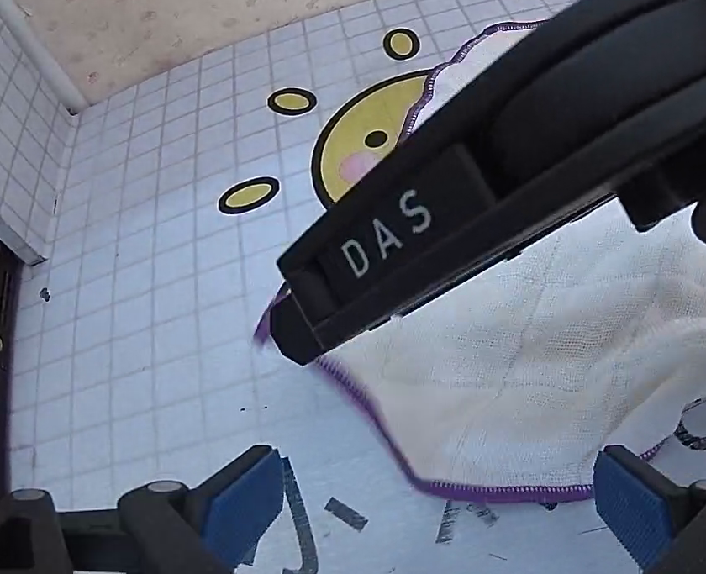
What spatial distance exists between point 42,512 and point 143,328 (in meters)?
0.210

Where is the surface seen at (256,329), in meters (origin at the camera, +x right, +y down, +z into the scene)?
(-0.042, 0.019, 0.273)

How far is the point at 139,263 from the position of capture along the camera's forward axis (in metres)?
0.316

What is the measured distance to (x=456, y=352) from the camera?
0.790 ft

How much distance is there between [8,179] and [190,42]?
6.14 inches

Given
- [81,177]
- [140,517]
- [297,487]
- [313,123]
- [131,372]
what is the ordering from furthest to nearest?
[81,177] → [313,123] → [131,372] → [297,487] → [140,517]

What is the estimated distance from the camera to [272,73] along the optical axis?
14.69 inches

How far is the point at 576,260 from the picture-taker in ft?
0.808

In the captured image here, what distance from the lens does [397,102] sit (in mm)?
329

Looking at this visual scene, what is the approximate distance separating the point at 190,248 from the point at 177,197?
0.040m

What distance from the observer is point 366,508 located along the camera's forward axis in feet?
0.715

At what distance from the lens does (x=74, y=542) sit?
9.0 centimetres

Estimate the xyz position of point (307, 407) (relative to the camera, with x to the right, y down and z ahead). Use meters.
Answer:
(-0.019, 0.048, 0.246)

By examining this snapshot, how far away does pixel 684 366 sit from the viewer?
20.9 cm

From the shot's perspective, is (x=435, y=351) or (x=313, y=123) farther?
(x=313, y=123)

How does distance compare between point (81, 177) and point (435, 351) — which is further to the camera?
point (81, 177)

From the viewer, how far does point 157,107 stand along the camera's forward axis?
1.277 feet

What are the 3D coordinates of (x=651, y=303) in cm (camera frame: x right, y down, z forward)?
(11.7, 0.6, 22.6)

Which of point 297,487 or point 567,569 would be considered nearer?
point 567,569

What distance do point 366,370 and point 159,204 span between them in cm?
16.5

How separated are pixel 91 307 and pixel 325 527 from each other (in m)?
0.176

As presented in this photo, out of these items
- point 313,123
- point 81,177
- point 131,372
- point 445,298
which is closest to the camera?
point 445,298

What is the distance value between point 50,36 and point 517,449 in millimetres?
386
